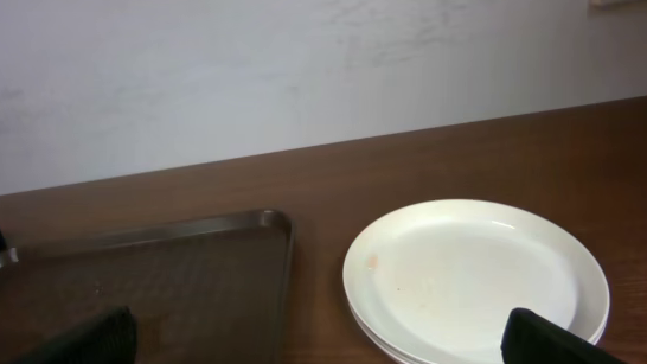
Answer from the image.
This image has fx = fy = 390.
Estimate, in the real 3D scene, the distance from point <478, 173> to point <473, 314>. 22.7 cm
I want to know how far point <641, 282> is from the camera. 29.0 cm
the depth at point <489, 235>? 34.9 cm
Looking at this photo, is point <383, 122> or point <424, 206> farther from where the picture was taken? Point <383, 122>
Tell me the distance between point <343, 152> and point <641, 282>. 38.7 cm
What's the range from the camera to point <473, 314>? 28.2 cm
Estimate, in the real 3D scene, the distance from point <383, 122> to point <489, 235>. 30.5 cm
